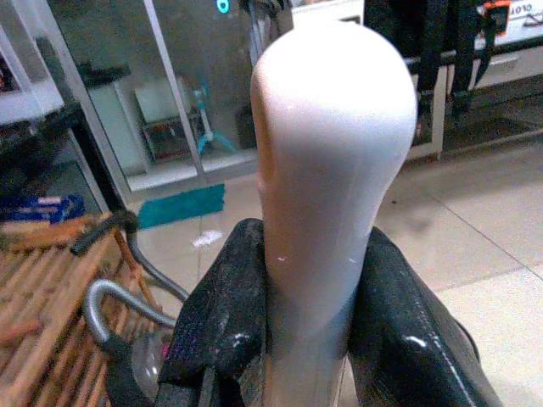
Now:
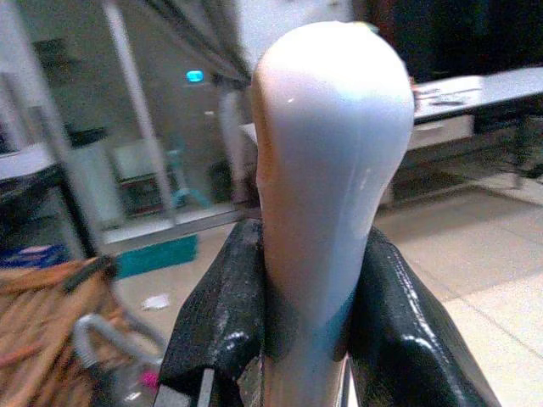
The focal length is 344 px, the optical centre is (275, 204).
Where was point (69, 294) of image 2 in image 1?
[80, 256]
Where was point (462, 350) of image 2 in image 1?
on the gripper
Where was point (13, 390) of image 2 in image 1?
[12, 374]
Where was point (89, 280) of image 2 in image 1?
[103, 239]
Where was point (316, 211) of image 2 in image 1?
moved
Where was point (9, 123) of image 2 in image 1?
[13, 57]
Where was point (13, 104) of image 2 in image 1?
[12, 33]
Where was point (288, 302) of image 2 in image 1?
on the gripper
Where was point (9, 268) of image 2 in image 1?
[23, 221]
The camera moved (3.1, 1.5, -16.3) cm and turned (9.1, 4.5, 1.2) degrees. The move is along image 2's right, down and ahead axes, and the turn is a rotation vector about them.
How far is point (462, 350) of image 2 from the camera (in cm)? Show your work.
Same point in image 1: it moves with the camera, so can't triangulate
Depth ≈ 5.7 cm
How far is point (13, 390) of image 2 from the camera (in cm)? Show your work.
Same point in image 1: (12, 374)
Lens distortion: small
Corrected for the turn = (12, 374) rotated by (-9.1, -4.5, -1.2) degrees = (-61, 472)
Parallax in y = 472 - 390 = 82 px
Pixels from centre = 472 - 204 = 268 px
Depth = (focal length · move down - pixels from centre · move ahead) / parallax = (344 · 1.5 - 268 · (-16.3)) / 82 = (516 - (-4368.4)) / 82 = 4884.4 / 82 = 59.6 cm
